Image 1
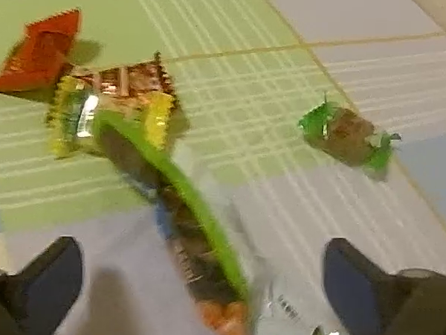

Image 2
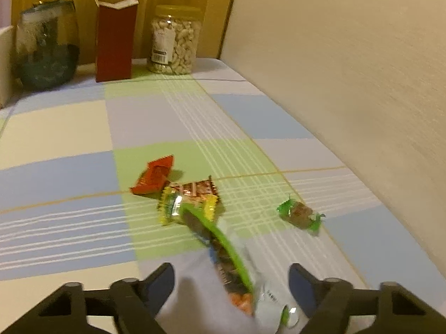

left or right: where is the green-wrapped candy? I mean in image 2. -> right
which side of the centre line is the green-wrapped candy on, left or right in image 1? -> right
